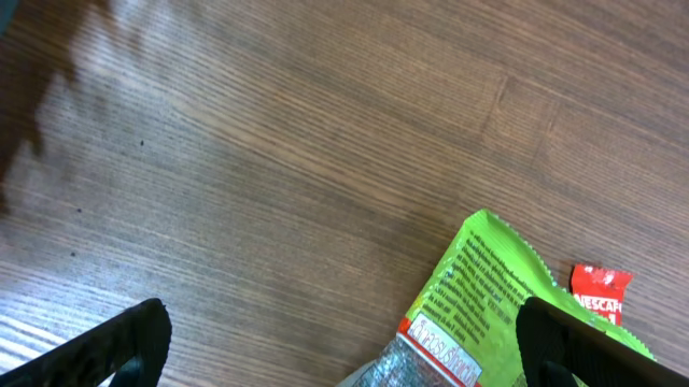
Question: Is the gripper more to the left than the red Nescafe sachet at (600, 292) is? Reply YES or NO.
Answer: YES

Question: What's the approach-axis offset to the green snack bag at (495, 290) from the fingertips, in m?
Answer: 0.066 m

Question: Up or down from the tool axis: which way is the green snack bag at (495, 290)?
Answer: down

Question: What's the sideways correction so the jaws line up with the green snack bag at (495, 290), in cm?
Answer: right by 7.6 cm

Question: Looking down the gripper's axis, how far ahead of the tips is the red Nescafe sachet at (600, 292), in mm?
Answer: 85 mm

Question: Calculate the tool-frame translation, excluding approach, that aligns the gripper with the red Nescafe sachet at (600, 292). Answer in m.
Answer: right by 0.148 m, down by 0.068 m

